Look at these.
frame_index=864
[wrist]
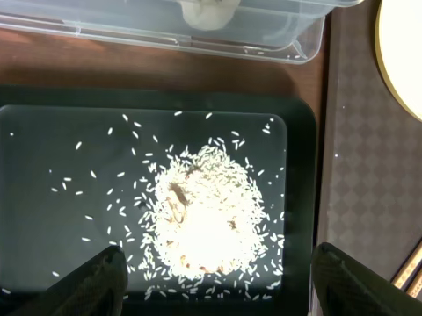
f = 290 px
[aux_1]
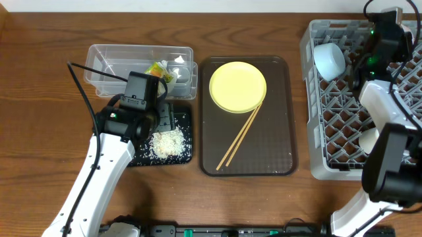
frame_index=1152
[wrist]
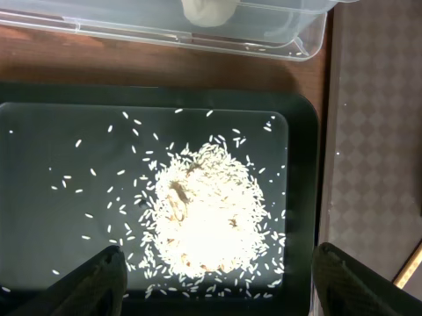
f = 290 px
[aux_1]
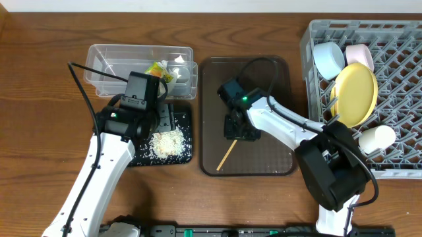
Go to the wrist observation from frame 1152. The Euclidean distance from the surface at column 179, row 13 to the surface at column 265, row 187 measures 15.5 centimetres.
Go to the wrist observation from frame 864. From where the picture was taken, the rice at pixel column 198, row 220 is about 24.5 centimetres away.
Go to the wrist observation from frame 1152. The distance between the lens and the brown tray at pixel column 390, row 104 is 25.0 centimetres.
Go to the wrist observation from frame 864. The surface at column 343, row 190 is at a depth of 25.3 centimetres.
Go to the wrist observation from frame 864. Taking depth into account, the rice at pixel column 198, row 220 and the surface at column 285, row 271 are 9.1 centimetres apart.
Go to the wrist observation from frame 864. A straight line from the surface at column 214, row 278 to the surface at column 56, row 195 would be 15.2 centimetres long.
